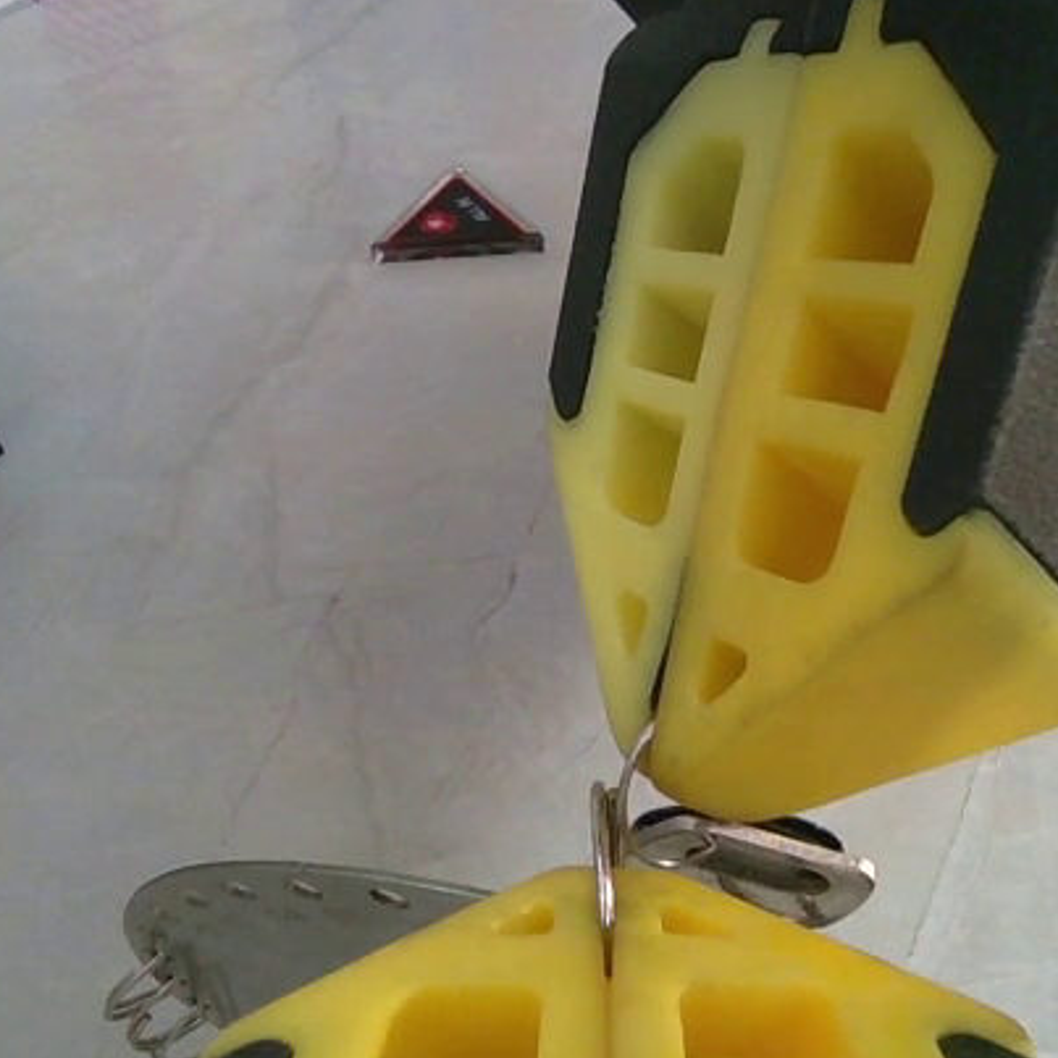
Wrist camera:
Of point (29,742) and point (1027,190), point (1027,190) is higher.
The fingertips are 16 cm off the work surface.
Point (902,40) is 22 cm above the work surface.
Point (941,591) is 19 cm above the work surface.
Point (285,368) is 0 cm above the work surface.
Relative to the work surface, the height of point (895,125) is 21 cm.
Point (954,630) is 19 cm above the work surface.
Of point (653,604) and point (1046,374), point (653,604) is lower.
